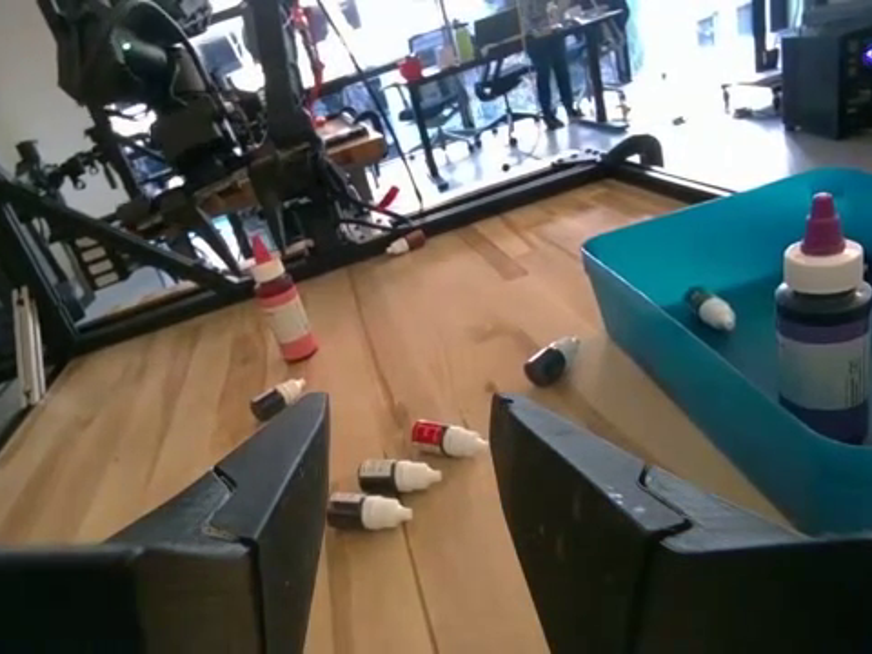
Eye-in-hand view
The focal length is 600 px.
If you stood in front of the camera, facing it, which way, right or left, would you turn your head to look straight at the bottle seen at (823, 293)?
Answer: Left
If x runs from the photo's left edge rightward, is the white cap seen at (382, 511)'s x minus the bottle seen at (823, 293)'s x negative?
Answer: Yes
